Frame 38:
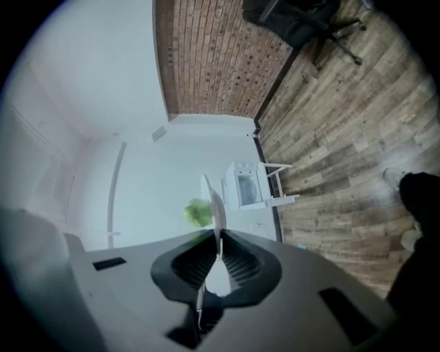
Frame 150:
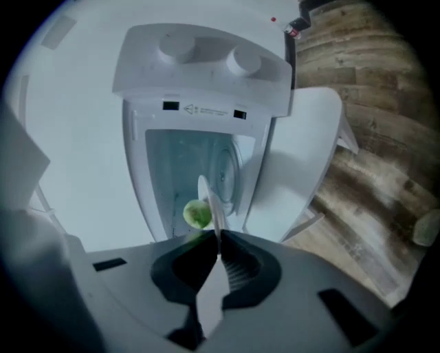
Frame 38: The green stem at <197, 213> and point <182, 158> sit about 1.27 m from each other.
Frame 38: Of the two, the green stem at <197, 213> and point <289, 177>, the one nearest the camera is the green stem at <197, 213>.
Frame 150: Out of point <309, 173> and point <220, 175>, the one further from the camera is point <220, 175>.
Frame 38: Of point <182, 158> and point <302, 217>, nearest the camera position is point <302, 217>.
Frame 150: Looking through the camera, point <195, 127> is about 0.14 m away.
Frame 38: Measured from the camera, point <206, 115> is 1.40 m away.
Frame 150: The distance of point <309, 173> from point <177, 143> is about 0.40 m.
